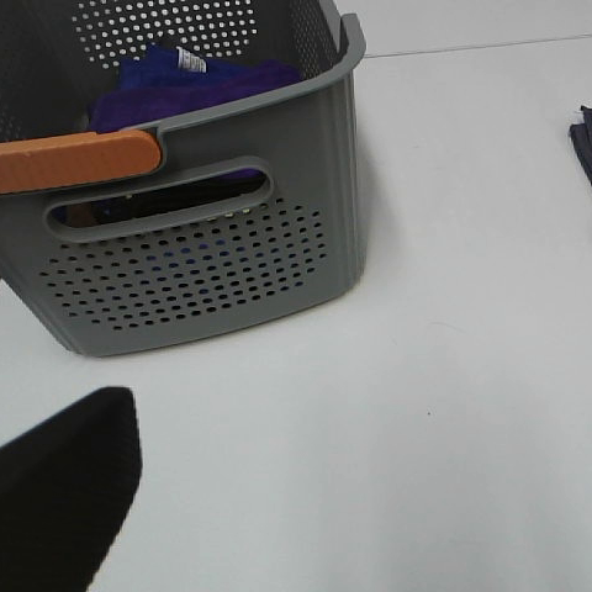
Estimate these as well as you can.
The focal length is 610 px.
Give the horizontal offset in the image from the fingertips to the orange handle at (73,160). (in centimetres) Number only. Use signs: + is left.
14.3
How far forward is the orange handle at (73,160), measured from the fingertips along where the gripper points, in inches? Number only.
7.3
